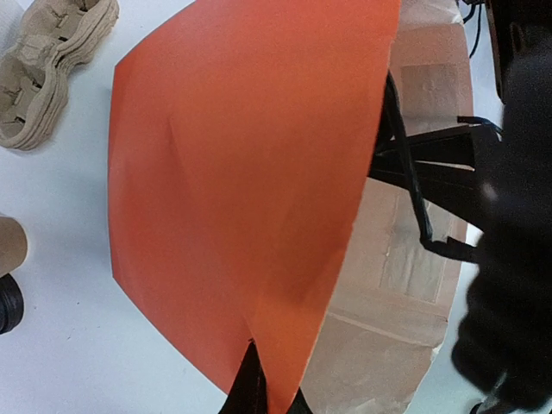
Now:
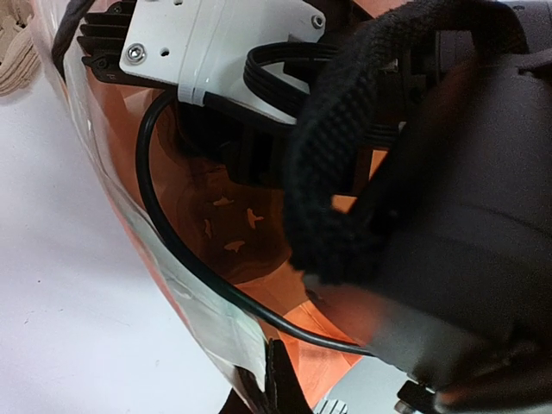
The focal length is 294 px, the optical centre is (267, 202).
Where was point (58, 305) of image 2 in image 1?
[96, 323]
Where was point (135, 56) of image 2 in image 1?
moved
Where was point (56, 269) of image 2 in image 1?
[92, 293]
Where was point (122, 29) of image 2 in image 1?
moved
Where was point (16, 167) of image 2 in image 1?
[51, 208]
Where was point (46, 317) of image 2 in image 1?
[86, 334]
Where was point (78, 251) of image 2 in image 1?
[111, 277]
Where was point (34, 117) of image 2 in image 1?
[61, 163]
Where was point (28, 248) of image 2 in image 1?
[67, 276]
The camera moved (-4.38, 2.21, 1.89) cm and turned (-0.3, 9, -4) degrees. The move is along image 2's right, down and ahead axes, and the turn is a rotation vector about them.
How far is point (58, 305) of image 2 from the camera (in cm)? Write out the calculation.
In image 1: (96, 323)
Lens distortion: too large to triangulate
Depth ≈ 25.0 cm
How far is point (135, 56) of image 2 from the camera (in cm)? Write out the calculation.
In image 1: it moved, so can't triangulate
Depth ≈ 8.5 cm
